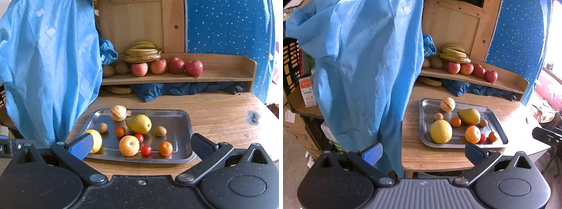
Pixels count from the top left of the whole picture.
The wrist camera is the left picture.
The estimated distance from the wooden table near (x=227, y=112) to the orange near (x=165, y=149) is two hundred sixty-nine millimetres.
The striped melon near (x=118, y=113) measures fifty-one millimetres across.
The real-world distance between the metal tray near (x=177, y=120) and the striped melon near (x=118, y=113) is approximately one hundred seventy-four millimetres.
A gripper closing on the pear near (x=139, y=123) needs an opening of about sixty-one millimetres.
